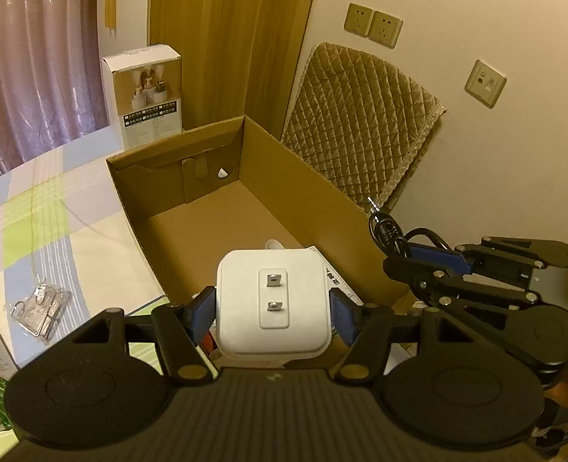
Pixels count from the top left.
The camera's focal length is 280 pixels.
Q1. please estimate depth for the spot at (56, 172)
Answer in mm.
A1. About 414 millimetres from the camera.

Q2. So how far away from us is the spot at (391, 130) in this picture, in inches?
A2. The depth is 24.9 inches.

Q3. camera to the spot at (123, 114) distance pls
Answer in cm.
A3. Roughly 40.8 centimetres from the viewpoint.

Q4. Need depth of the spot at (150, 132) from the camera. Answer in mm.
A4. Approximately 478 millimetres.

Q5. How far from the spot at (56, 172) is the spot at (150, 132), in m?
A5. Looks like 0.224 metres.

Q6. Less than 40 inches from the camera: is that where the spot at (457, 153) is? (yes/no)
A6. yes

